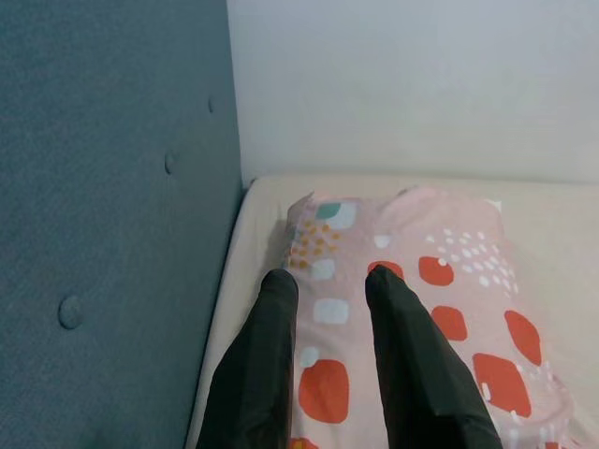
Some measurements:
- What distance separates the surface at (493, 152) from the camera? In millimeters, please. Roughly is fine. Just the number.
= 881
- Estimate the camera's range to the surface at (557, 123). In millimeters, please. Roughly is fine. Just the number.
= 848
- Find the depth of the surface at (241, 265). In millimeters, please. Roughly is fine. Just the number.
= 654
